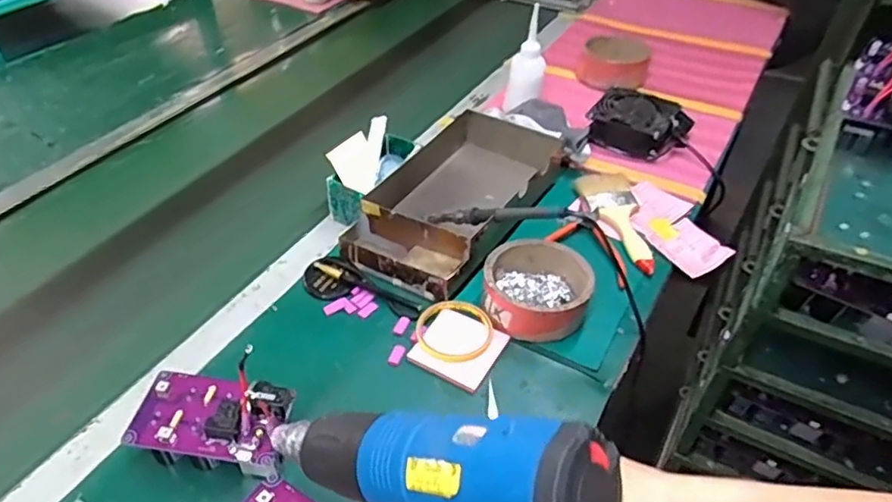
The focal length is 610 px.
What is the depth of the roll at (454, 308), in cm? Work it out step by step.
Edge pixels: (416, 330), (494, 329)
Actual size ≈ 8.9 cm
Size in pixels = √((494 - 416)² + (330 - 329)²) = 78 px
Depth = focal length · actual size / size in pixels = 610 · 8.9 / 78 = 69.6 cm
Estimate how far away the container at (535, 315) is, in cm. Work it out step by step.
Edge pixels: (483, 290), (595, 290)
Actual size ≈ 13.1 cm
Size in pixels = 595 - 483 = 112 px
Depth = focal length · actual size / size in pixels = 610 · 13.1 / 112 = 71.3 cm
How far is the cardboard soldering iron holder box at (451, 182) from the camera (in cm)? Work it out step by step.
Edge pixels: (526, 127), (380, 291)
Actual size ≈ 29.8 cm
Size in pixels = √((526 - 380)² + (291 - 127)²) = 220 px
Depth = focal length · actual size / size in pixels = 610 · 29.8 / 220 = 82.6 cm
